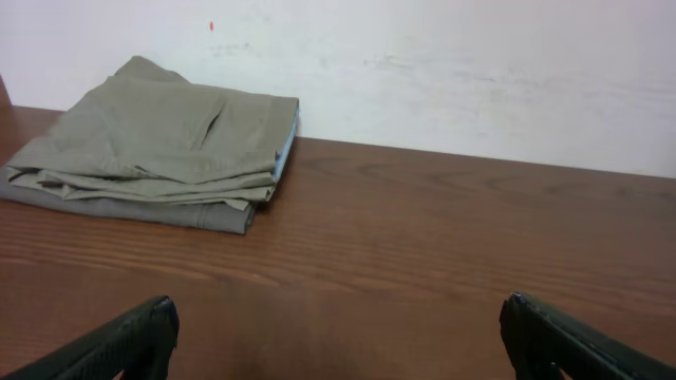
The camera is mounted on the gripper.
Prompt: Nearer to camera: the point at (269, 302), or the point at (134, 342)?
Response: the point at (134, 342)

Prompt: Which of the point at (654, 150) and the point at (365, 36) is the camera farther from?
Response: the point at (654, 150)

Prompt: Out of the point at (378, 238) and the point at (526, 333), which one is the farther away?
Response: the point at (378, 238)

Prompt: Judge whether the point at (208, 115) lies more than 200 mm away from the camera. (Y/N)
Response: Y

